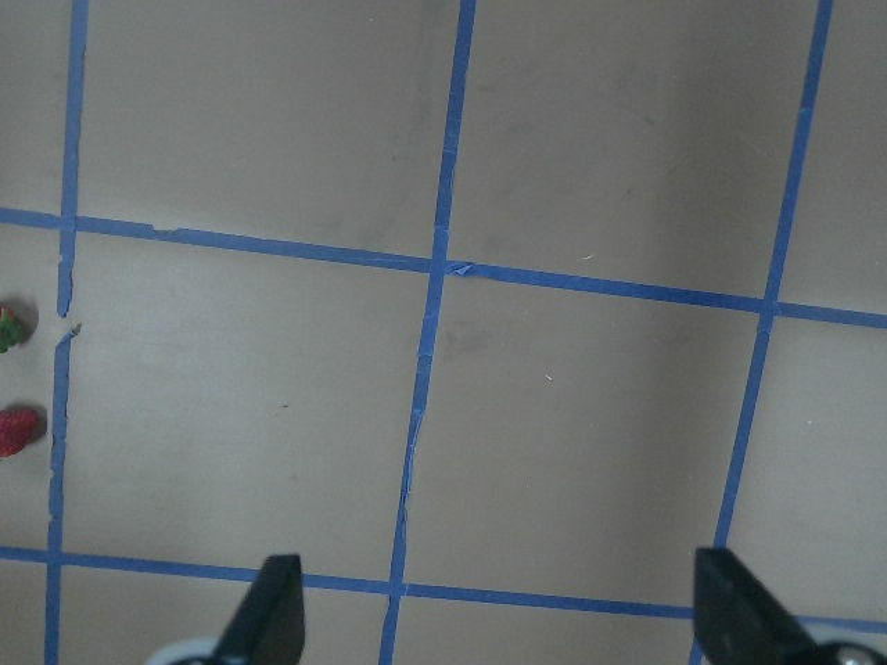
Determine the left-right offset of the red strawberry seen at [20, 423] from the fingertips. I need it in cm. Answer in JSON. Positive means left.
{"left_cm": 29.7}
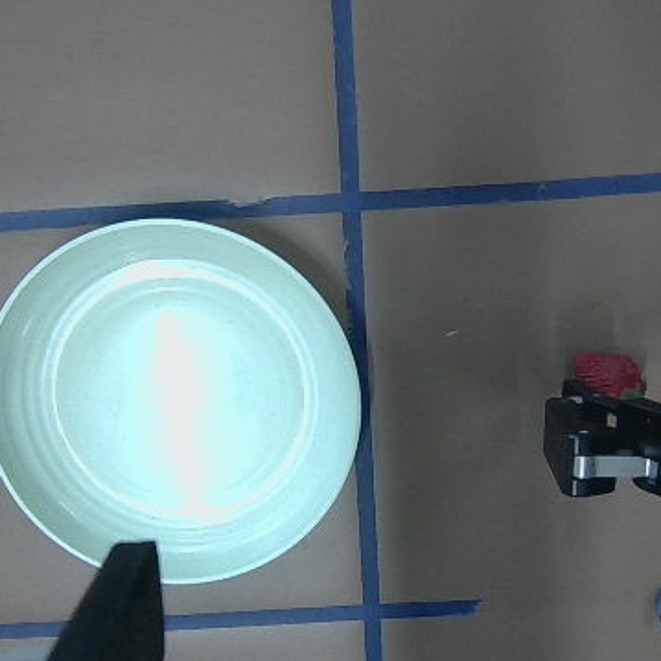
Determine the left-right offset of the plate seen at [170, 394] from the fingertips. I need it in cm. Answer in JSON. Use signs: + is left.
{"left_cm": 11.9}
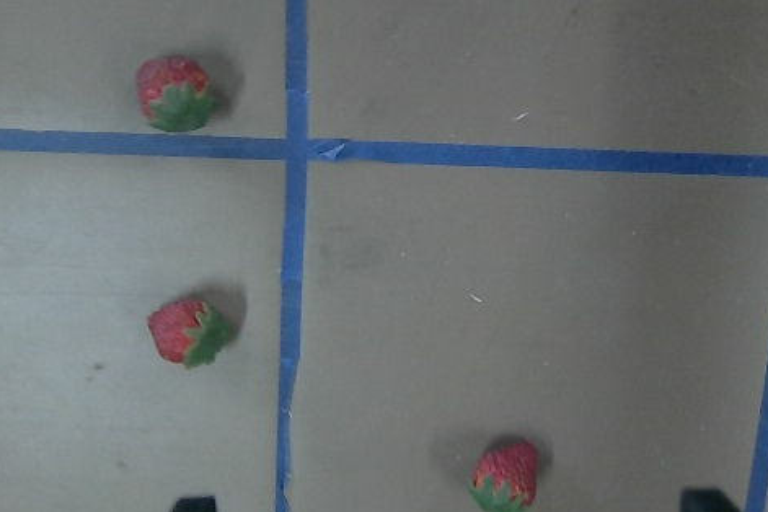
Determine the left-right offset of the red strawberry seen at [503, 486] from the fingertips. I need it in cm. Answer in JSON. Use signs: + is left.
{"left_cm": -4.0}
